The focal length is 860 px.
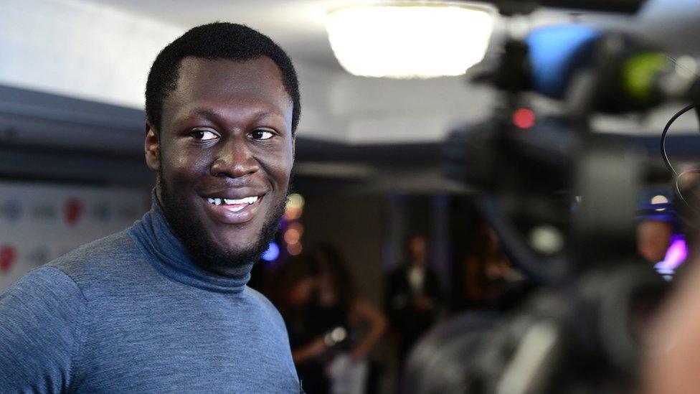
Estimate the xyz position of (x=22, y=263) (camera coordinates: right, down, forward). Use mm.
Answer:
(-2356, 480, 6219)

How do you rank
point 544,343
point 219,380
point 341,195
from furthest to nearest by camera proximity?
point 341,195 > point 219,380 > point 544,343

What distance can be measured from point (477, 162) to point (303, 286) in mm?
4413

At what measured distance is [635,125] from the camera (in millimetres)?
750

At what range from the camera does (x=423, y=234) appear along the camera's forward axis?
844 cm

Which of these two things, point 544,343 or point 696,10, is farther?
point 696,10

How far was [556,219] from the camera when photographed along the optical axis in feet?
2.19

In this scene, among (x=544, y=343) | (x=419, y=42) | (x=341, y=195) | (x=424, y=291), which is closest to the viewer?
(x=544, y=343)

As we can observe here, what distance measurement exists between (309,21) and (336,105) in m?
1.91

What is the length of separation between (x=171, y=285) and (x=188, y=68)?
0.28 metres

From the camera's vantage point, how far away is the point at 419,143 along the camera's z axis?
616 centimetres

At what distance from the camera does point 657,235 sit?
1.26 meters

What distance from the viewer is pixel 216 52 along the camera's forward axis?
3.67 ft

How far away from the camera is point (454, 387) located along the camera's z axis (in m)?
0.65

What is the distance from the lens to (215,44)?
44.2 inches

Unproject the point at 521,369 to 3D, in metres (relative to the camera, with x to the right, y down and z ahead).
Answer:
(0.11, 0.11, 0.54)

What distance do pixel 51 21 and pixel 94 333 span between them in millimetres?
2906

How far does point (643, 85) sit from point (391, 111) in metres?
5.34

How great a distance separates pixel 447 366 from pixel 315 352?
13.5 feet

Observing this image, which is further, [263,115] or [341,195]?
[341,195]

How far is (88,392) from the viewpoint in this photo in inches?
40.1

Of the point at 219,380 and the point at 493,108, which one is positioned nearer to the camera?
the point at 493,108

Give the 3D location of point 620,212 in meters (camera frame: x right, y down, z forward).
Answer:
(0.17, 0.01, 0.55)
